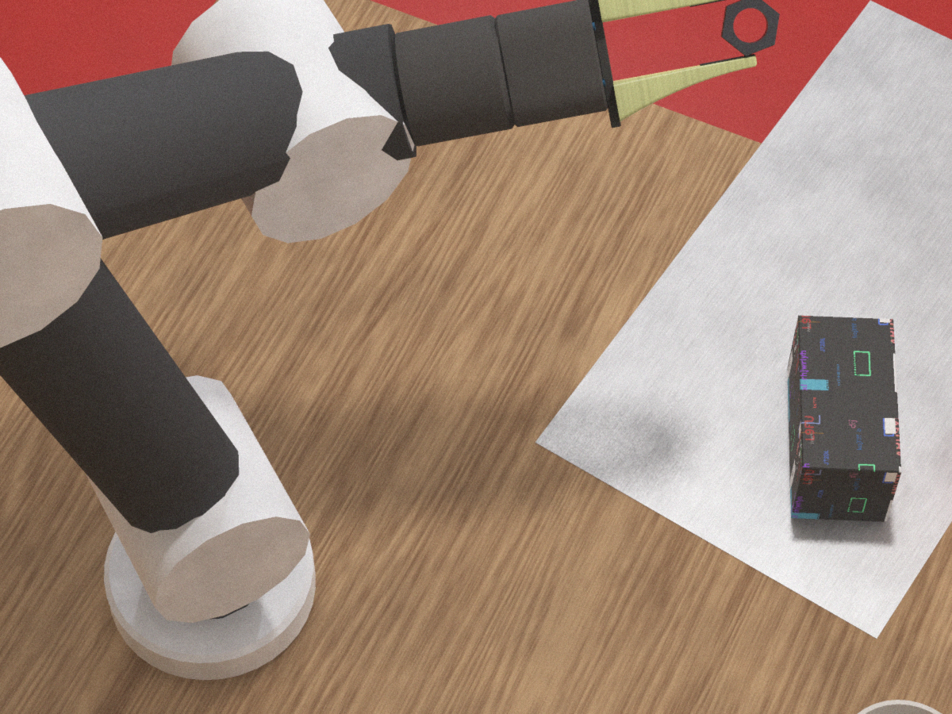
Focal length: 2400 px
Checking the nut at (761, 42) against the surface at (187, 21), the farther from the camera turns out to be the surface at (187, 21).
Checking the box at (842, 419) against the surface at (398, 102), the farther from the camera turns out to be the box at (842, 419).
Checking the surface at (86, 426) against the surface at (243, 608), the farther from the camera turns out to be the surface at (243, 608).
